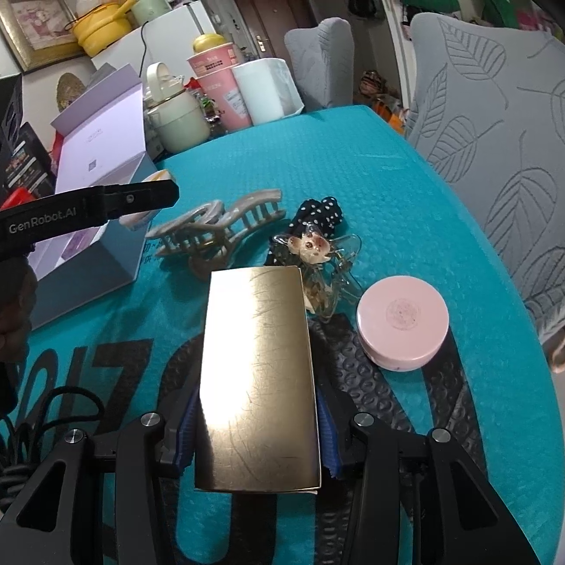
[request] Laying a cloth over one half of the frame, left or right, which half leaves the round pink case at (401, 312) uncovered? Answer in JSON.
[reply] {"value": "left"}
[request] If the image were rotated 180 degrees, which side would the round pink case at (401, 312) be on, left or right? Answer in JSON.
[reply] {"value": "left"}
